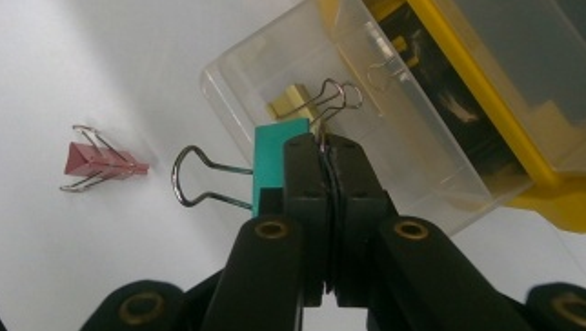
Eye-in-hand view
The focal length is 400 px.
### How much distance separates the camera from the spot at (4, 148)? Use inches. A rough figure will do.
It's about 11 inches away.

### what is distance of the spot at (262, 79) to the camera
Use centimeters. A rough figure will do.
Roughly 27 centimeters from the viewpoint.

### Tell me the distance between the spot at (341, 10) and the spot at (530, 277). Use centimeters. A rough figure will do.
Close to 22 centimeters.

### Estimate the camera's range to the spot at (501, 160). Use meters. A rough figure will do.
Around 0.21 meters.

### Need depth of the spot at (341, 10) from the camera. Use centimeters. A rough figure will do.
About 19 centimeters from the camera.

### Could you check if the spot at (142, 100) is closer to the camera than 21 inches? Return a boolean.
True

